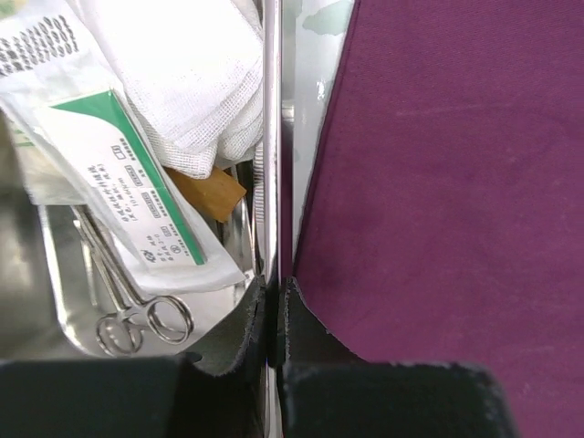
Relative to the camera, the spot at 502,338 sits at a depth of 17.6 centimeters.
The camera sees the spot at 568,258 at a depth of 16.2 centimeters.
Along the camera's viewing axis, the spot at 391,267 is 17.4 centimeters out.
